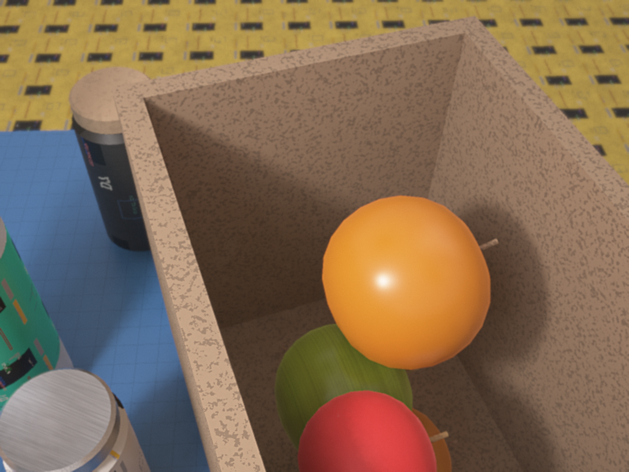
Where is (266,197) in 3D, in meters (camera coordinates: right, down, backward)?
(-0.028, -0.023, -0.411)

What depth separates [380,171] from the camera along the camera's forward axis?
431 mm

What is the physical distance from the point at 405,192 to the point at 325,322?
0.385 ft

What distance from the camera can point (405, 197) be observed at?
0.313 metres

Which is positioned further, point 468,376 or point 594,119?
point 594,119

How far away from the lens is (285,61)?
34.9 centimetres

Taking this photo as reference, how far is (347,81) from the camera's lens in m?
0.366

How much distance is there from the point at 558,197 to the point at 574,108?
1851mm

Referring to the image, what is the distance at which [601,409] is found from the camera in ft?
1.110

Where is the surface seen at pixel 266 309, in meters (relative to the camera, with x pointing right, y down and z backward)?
(-0.035, 0.054, -0.501)

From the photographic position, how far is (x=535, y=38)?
224.5 centimetres

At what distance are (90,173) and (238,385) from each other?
18.2cm

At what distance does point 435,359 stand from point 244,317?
223mm

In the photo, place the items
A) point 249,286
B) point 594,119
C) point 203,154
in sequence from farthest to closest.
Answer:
point 594,119
point 249,286
point 203,154

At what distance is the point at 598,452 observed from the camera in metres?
0.351

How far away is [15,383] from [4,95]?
181.0 centimetres

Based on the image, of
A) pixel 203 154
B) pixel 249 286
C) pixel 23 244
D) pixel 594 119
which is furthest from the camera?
pixel 594 119

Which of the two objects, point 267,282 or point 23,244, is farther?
point 23,244

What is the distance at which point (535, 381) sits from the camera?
39.3 centimetres

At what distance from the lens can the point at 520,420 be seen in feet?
1.391

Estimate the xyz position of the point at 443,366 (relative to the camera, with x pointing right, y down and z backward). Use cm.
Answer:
(9.1, 9.2, -48.5)

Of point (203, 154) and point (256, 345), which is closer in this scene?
point (203, 154)

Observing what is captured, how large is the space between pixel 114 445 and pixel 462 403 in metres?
0.239
